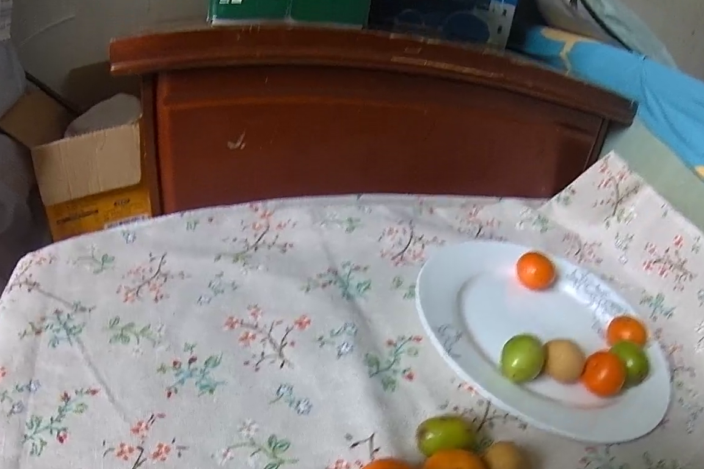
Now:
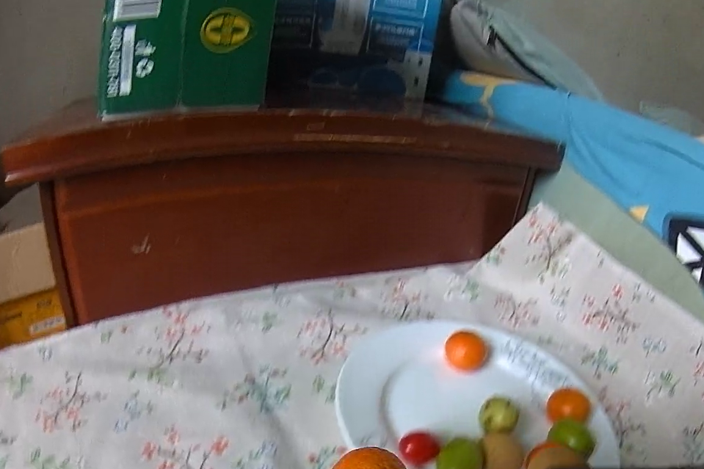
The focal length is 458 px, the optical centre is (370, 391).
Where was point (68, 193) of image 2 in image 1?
[171, 87]
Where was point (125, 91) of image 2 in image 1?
[237, 0]
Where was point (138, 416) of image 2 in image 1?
[222, 292]
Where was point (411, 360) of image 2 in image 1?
[485, 272]
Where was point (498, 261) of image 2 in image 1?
[568, 201]
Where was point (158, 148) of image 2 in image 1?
[265, 53]
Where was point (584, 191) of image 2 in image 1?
[653, 146]
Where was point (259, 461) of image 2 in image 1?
[340, 338]
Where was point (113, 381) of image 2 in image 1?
[197, 263]
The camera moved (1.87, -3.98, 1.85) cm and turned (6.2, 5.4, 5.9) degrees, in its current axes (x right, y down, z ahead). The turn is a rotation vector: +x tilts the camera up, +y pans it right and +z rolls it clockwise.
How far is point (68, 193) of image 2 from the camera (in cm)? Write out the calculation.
Match in image 1: (171, 87)
Lens distortion: too large to triangulate
Estimated depth ~ 24.5 cm
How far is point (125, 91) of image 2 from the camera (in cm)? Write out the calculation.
Match in image 1: (237, 0)
Lens distortion: too large to triangulate
Estimated depth ~ 21.6 cm
